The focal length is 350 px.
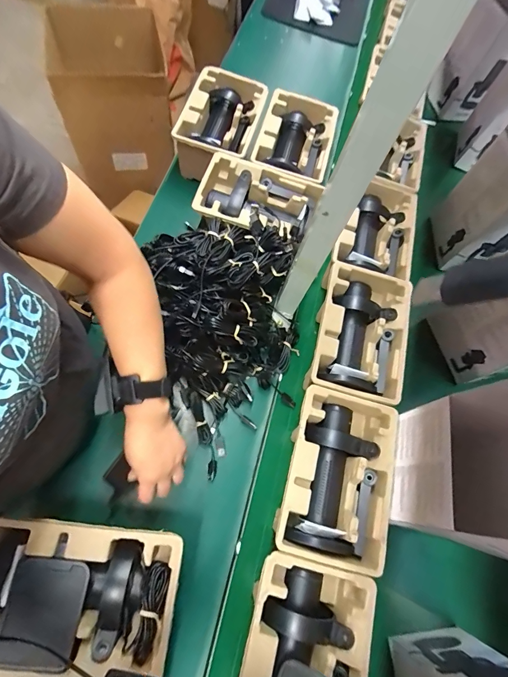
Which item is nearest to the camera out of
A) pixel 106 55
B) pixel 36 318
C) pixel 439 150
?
pixel 36 318

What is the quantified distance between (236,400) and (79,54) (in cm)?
164.3

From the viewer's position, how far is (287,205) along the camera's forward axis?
675 mm

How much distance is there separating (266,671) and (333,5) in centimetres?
157.0

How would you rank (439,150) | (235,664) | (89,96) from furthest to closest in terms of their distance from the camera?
(89,96), (439,150), (235,664)

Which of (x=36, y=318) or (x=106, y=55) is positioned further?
(x=106, y=55)

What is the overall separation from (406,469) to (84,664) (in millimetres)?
436

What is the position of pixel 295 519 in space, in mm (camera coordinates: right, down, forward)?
(60, 263, 508)

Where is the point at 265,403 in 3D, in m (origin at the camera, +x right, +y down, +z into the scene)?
(0.020, 0.113, 0.611)

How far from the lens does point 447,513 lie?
382 millimetres

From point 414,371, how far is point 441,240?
13.04 inches

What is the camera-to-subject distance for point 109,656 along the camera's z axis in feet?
1.275

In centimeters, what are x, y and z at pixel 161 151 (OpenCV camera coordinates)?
(-33.4, -67.4, 126.1)

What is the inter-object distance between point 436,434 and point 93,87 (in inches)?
55.85

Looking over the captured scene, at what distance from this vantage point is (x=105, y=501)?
0.520 metres

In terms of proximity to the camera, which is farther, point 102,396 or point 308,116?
point 308,116

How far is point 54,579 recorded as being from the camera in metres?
0.404

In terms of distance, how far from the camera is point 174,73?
1640 mm

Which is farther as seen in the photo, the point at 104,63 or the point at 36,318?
the point at 104,63

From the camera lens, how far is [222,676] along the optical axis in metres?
0.483

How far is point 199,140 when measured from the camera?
678mm

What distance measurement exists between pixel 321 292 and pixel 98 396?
0.469 meters

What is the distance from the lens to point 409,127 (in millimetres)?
768
